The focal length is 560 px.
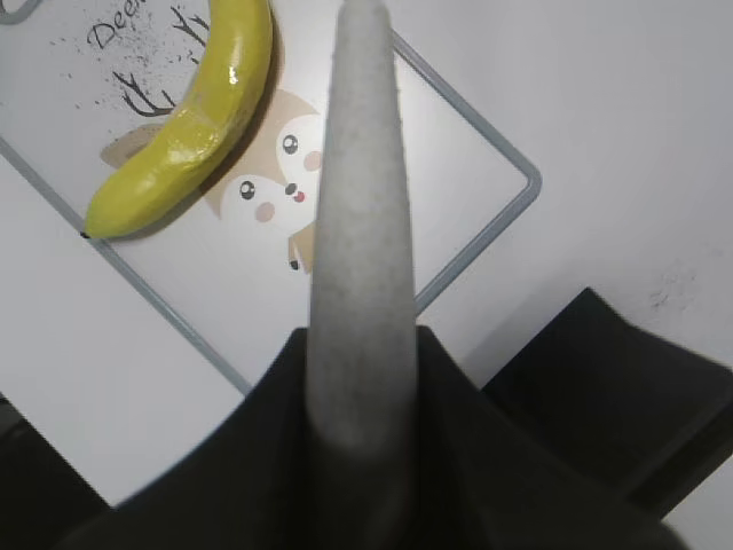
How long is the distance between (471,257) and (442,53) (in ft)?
0.383

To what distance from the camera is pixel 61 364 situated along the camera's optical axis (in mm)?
365

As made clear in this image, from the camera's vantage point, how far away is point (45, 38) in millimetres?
348

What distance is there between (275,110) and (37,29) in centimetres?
15.9

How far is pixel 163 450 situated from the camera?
1.188ft

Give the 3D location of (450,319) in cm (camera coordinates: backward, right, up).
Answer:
(-33.2, 4.8, -3.8)

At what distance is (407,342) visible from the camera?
8.5 centimetres

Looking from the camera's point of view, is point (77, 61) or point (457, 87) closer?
point (457, 87)

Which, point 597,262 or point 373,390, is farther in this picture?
point 597,262

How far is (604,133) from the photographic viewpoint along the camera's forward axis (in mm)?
312

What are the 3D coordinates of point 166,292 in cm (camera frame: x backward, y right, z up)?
(-35.0, -12.5, -2.4)

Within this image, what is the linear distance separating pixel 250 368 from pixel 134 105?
0.174 metres

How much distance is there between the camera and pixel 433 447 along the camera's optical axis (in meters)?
0.081

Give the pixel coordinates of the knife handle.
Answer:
[361,229]

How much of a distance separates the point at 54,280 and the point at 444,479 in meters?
0.357

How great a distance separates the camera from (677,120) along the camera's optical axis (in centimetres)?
30.6

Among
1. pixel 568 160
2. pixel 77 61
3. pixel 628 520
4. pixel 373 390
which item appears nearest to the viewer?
pixel 628 520

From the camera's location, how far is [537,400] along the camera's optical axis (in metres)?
0.285
